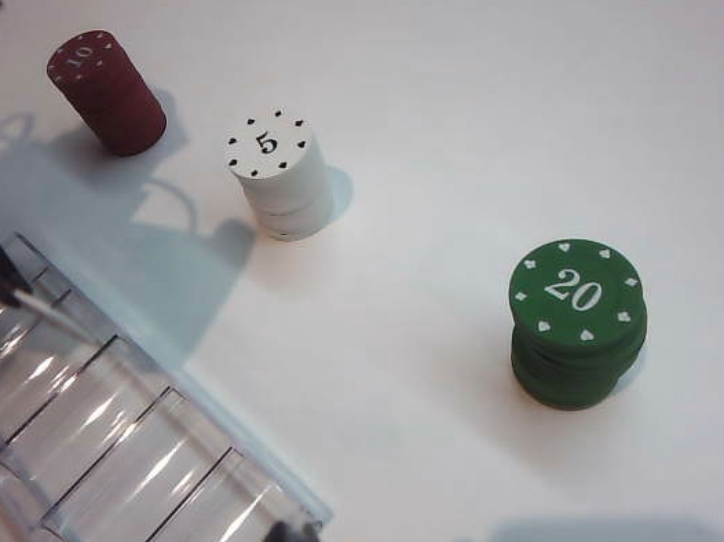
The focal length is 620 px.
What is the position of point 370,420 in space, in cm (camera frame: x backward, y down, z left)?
(-24.7, 5.9, -0.4)

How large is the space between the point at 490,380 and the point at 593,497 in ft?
0.177

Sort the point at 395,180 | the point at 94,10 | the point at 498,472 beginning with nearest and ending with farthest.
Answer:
the point at 498,472 < the point at 395,180 < the point at 94,10

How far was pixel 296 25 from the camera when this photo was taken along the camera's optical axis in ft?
1.261

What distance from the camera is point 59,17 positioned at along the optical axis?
447mm

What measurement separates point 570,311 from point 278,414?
125 mm

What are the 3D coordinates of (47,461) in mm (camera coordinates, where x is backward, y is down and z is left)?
(-266, 82, 135)

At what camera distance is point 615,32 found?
0.324 meters

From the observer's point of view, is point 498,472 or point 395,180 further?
point 395,180

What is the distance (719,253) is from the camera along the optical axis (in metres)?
0.252

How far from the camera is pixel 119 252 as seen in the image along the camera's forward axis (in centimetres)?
32.1

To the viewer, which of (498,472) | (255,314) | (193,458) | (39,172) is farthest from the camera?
(39,172)

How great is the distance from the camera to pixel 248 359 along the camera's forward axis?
0.895 ft

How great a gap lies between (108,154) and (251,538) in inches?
9.28

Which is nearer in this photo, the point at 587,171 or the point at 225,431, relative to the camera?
the point at 225,431

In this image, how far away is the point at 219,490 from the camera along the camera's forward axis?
9.64 inches

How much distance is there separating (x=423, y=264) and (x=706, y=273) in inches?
4.41

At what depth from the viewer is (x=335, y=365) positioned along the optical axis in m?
0.262

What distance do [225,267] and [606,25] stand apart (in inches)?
9.09

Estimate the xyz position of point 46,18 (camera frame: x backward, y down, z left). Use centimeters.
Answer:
(-45.0, -18.1, 22.6)

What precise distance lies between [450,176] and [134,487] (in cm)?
19.6

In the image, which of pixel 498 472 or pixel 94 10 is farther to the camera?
pixel 94 10

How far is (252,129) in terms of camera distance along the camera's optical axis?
27.1 cm
